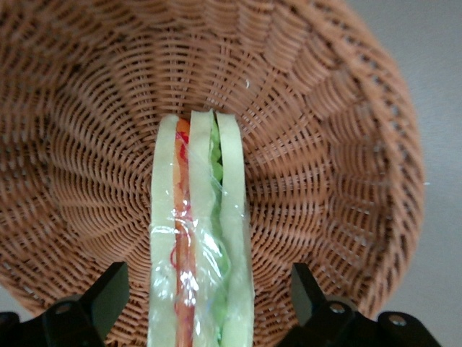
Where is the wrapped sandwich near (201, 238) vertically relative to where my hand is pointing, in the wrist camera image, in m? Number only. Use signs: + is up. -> +0.027
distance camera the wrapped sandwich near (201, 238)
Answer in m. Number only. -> 0.136
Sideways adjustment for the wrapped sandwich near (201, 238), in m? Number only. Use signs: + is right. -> -0.003
